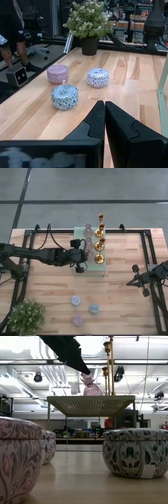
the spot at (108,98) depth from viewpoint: 0.390 m
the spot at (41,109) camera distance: 0.356 m
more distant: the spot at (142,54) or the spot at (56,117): The spot at (142,54)
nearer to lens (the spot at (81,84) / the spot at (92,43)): The spot at (81,84)
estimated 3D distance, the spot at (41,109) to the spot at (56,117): 0.047 m
